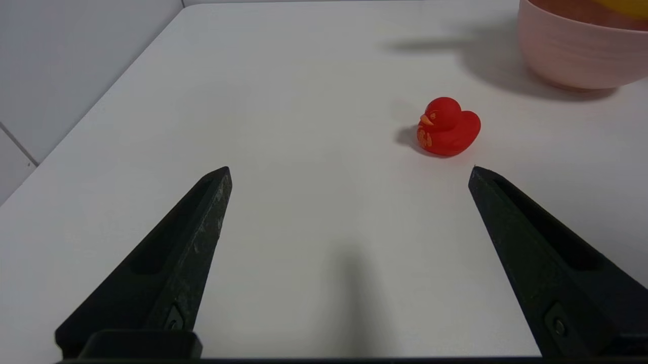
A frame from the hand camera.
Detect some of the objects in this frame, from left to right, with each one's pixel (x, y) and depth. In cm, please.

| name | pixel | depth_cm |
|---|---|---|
| red rubber duck | [444, 129] | 24.7 |
| pink bowl | [565, 52] | 28.2 |

